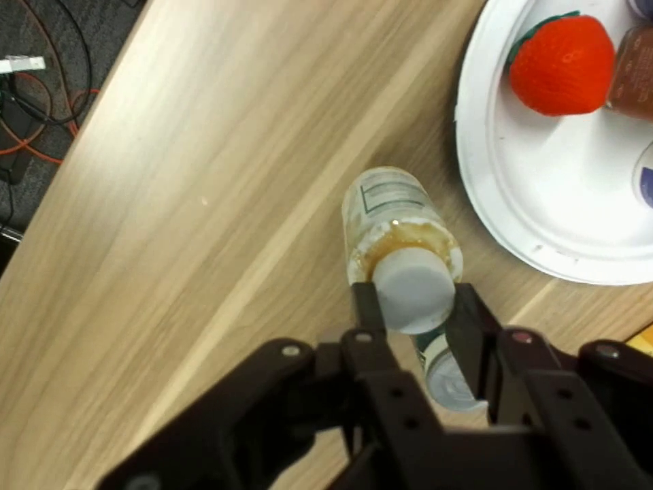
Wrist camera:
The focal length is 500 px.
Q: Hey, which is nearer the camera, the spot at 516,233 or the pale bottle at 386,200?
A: pale bottle at 386,200
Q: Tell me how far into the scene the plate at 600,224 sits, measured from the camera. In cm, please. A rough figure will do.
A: 30
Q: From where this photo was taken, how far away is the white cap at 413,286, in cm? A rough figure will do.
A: 16
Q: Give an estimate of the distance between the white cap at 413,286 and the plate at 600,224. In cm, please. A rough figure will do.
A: 20
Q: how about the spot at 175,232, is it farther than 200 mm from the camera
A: yes
